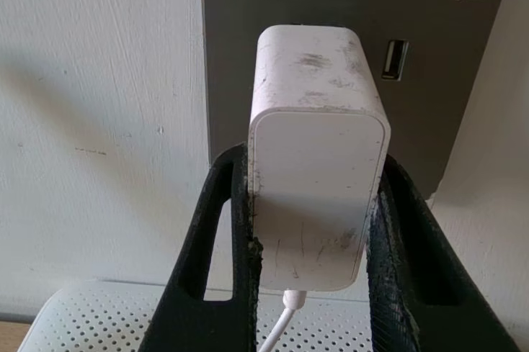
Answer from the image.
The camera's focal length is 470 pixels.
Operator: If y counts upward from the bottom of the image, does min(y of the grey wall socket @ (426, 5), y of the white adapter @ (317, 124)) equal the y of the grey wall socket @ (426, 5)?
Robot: no
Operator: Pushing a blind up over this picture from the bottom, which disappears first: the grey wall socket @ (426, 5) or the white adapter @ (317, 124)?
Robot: the white adapter
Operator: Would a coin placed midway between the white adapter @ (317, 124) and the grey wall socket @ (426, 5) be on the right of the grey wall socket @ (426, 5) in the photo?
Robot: no
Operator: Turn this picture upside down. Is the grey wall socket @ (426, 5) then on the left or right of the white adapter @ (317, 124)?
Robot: left
